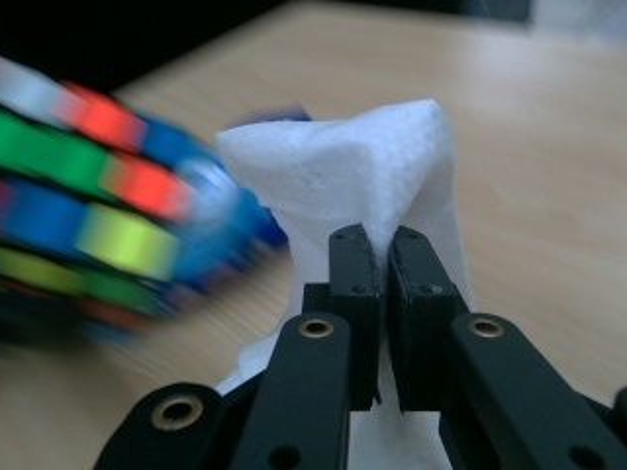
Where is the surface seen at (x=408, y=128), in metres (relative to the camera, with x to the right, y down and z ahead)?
(0.026, -0.029, 0.116)

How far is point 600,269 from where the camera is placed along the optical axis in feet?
0.691

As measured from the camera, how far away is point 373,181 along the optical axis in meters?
0.104

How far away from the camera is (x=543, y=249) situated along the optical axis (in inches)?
8.92

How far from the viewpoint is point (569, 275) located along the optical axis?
0.696 feet

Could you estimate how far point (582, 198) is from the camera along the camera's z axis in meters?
0.247

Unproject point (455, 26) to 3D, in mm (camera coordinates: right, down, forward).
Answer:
(159, -232, 463)

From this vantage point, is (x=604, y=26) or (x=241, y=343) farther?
(x=604, y=26)

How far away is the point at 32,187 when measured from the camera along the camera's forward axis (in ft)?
0.363

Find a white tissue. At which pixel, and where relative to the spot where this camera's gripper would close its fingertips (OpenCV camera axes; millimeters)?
[367, 165], offset (-2, -26, -5)

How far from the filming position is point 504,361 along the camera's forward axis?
2.38 inches

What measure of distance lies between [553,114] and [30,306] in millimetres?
342

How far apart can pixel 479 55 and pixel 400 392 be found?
408 millimetres

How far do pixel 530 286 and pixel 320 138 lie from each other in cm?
15.1

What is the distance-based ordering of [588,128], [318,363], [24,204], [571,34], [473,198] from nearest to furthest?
[318,363]
[24,204]
[473,198]
[588,128]
[571,34]

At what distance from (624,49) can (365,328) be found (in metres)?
0.430

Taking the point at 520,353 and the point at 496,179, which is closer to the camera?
the point at 520,353

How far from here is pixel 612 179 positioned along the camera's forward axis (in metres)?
0.253
